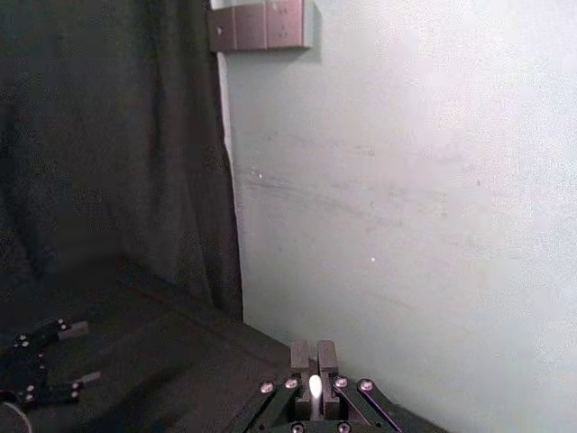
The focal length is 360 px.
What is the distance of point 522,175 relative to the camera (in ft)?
1.89

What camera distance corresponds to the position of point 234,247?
1017 mm

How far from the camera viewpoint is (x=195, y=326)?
2.125 ft

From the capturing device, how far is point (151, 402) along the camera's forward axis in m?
0.50

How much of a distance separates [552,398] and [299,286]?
0.57 m

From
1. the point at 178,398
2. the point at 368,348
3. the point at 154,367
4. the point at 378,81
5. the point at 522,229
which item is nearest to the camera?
the point at 178,398

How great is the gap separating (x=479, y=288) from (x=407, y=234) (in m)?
0.17

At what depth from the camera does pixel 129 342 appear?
61.2cm

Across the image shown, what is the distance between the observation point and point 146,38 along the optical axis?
2.564 ft

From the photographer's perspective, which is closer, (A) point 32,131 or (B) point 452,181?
(B) point 452,181

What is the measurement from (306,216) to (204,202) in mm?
287

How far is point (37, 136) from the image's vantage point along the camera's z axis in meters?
0.72

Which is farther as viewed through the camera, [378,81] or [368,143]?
[368,143]

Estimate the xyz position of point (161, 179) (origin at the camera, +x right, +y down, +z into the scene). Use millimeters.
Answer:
(-322, -97, 904)

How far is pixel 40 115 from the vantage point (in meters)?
0.71

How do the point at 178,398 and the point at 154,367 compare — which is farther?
the point at 154,367

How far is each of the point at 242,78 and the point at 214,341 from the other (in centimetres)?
59.8

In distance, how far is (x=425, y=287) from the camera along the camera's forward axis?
742 millimetres

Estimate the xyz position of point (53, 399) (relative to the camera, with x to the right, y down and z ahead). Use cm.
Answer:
(-26.0, 20.2, 39.0)

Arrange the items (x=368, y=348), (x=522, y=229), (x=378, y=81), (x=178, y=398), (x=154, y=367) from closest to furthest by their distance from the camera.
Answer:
(x=178, y=398)
(x=154, y=367)
(x=522, y=229)
(x=378, y=81)
(x=368, y=348)

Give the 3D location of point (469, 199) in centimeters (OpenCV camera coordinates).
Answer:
(32.7, -3.1, 63.7)

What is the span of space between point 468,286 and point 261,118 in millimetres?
581

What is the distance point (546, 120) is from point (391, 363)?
611 mm
